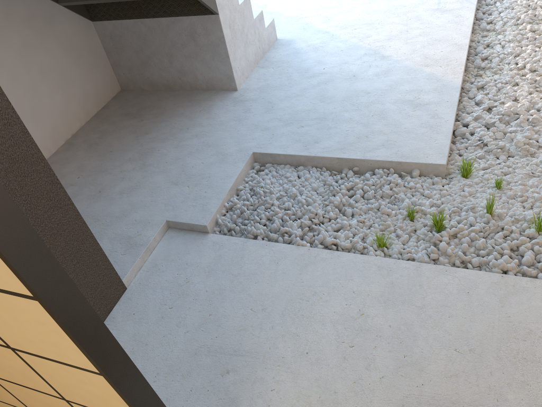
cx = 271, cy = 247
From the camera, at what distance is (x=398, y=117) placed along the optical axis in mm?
3032

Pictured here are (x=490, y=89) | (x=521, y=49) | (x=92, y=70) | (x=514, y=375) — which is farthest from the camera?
(x=92, y=70)

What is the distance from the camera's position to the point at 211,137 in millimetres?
3274

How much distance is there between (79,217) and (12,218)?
4.92 ft

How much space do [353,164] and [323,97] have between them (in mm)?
796

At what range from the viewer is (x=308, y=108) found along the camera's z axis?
3.31m

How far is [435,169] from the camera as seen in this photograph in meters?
2.67

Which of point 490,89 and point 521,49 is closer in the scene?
point 490,89

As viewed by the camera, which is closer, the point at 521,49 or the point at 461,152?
the point at 461,152

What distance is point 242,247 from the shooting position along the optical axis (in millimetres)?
2538

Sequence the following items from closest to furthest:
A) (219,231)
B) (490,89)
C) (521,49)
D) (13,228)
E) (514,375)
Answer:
(13,228) → (514,375) → (219,231) → (490,89) → (521,49)

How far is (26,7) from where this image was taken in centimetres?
317

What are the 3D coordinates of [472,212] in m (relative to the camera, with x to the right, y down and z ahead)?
(1.05, -0.18, 2.43)

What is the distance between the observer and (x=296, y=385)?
1.92 metres

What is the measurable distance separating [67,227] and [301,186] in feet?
4.51

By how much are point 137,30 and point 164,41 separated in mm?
225

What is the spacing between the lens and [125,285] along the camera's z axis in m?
2.46

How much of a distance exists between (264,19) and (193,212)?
234 centimetres

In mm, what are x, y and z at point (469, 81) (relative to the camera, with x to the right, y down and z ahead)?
(1442, -1206, 3391)

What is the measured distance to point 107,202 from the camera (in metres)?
2.95

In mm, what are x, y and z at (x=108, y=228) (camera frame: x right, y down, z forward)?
(-965, -116, 2770)

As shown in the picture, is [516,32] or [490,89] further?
[516,32]

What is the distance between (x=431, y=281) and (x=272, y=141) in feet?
4.84
